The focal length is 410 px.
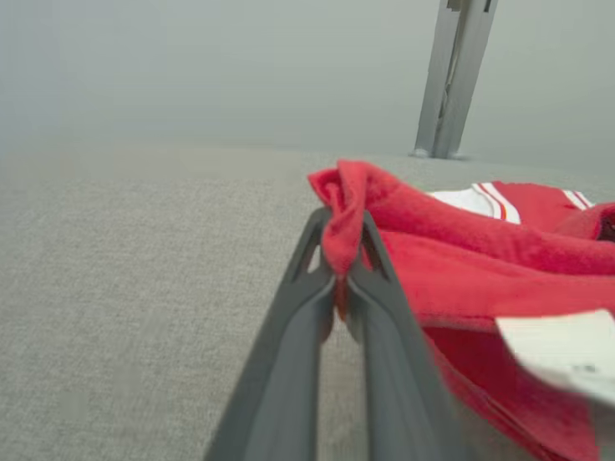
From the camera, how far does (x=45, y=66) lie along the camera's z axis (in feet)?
2.075

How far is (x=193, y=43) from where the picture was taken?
0.601m

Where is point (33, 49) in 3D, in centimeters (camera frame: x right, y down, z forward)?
(-42.3, -28.0, 61.7)

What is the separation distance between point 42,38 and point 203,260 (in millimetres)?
574

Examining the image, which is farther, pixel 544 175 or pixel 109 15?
pixel 109 15

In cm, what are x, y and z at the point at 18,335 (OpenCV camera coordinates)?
(-15.1, 5.5, 22.1)

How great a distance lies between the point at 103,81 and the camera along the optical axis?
0.645 m

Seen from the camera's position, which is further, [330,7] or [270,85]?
[270,85]

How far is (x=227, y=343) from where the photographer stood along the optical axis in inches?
8.50

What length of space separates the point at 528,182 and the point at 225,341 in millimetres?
303

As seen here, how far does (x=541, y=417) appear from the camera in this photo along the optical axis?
0.554 ft

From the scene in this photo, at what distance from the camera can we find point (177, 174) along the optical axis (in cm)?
35.1

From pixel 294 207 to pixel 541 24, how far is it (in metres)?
0.513

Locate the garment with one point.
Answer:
(546, 262)

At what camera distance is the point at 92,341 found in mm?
217

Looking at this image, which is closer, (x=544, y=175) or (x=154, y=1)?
(x=544, y=175)

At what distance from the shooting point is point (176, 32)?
0.591 meters

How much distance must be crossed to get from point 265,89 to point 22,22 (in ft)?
1.228
